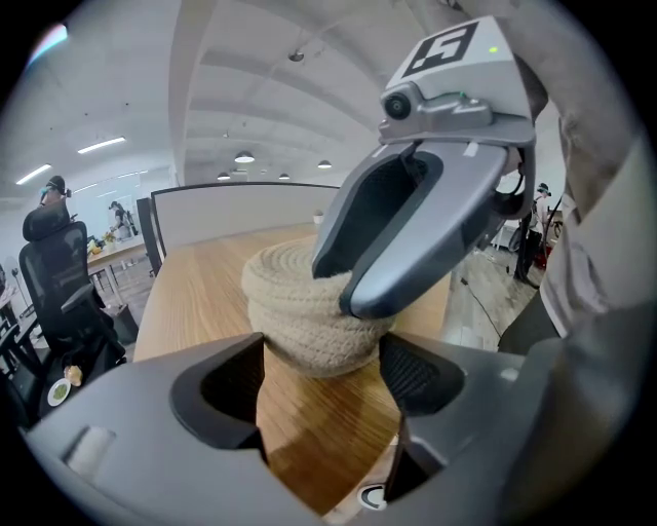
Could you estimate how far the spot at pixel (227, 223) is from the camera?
65.7 cm
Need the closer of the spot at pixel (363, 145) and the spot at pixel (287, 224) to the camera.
the spot at pixel (287, 224)
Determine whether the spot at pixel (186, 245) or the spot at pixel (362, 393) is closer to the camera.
the spot at pixel (362, 393)
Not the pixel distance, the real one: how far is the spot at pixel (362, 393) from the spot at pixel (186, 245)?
80.3 cm
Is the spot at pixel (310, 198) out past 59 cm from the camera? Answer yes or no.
yes
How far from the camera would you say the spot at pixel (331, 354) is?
7.9 cm
